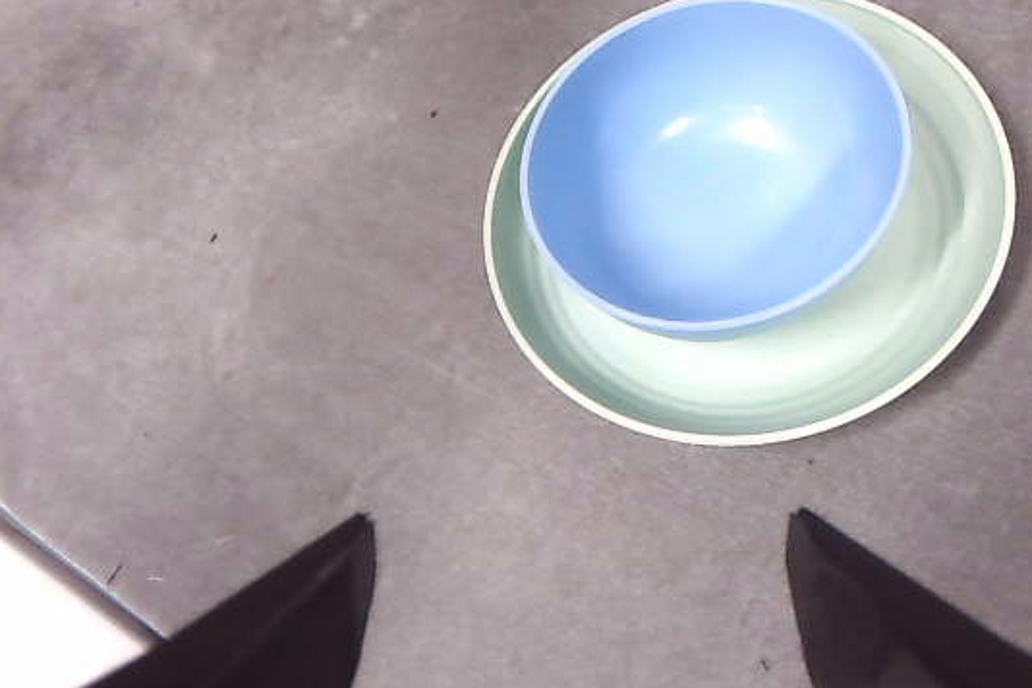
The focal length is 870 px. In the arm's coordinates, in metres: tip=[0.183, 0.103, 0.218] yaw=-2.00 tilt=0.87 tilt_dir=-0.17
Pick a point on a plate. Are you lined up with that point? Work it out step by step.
Plate: pixel (855, 354)
Going straight down, the gripper lands at: (746, 674)
Offset right in the picture ≈ 0.050 m
Offset up in the picture ≈ 0.109 m
Picture right, in the arm's axes = (cos(yaw), sin(yaw)) = (cos(-2.00), sin(-2.00)) = (-0.416, -0.909)
Picture up, in the arm's axes = (-sin(yaw), cos(yaw)) = (0.909, -0.416)
Move = offset right × picture right + offset up × picture up = 0.050 × (-0.416, -0.909) + 0.109 × (0.909, -0.416) = (0.078, -0.091) m
Goal = tip + move = (0.183, 0.103) + (0.078, -0.091) = (0.261, 0.012) m
Length of the move = √(0.078² + (-0.091)²) = 0.120 m
Lined up (within 0.02 m)? 0.120 ≥ 0.02, so no
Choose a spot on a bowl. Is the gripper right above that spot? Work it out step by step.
Bowl: pixel (716, 161)
Going straight down, the gripper lands at: (746, 674)
Offset right in the picture ≈ 0.005 m (measured parallel to the ground, though from here the point appears left of the landing spot)
Offset up in the picture ≈ 0.203 m
Picture right, in the arm's axes = (cos(yaw), sin(yaw)) = (cos(-2.00), sin(-2.00)) = (-0.416, -0.909)
Picture up, in the arm's axes = (-sin(yaw), cos(yaw)) = (0.909, -0.416)
Move = offset right × picture right + offset up × picture up = 0.005 × (-0.416, -0.909) + 0.203 × (0.909, -0.416) = (0.182, -0.089) m
Goal = tip + move = (0.183, 0.103) + (0.182, -0.089) = (0.365, 0.014) m
Length of the move = √(0.182² + (-0.089)²) = 0.203 m
Lined up (within 0.02 m)? 0.203 ≥ 0.02, so no
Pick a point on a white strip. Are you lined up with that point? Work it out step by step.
White strip: pixel (4, 625)
Going straight down, the gripper lands at: (746, 674)
Offset right in the picture ≈ -0.305 m
Offset up in the picture ≈ 0.022 m
Picture right, in the arm's axes = (cos(yaw), sin(yaw)) = (cos(-2.00), sin(-2.00)) = (-0.416, -0.909)
Picture up, in the arm's axes = (-sin(yaw), cos(yaw)) = (0.909, -0.416)
Move = offset right × picture right + offset up × picture up = -0.305 × (-0.416, -0.909) + 0.022 × (0.909, -0.416) = (0.147, 0.268) m
Goal = tip + move = (0.183, 0.103) + (0.147, 0.268) = (0.330, 0.371) m
Length of the move = √(0.147² + 0.268²) = 0.306 m
Lined up (within 0.02 m)? 0.306 ≥ 0.02, so no
